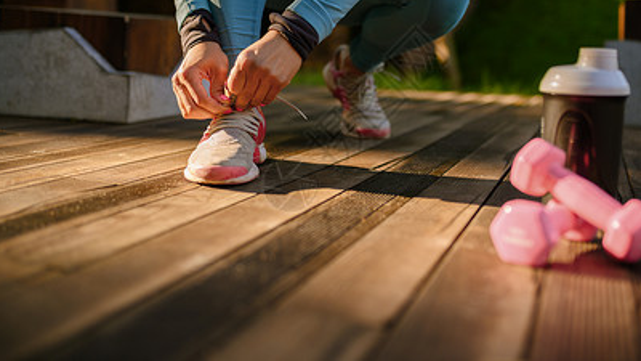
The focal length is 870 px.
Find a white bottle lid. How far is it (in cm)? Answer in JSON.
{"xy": [588, 76], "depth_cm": 103.3}
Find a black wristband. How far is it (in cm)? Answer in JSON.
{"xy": [295, 31], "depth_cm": 116.3}
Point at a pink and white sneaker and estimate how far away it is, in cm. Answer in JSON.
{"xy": [356, 100], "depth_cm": 170.6}
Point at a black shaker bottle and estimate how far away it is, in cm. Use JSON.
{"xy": [587, 114], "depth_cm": 103.7}
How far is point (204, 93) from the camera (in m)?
1.162
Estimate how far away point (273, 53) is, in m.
1.138
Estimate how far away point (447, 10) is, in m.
1.585
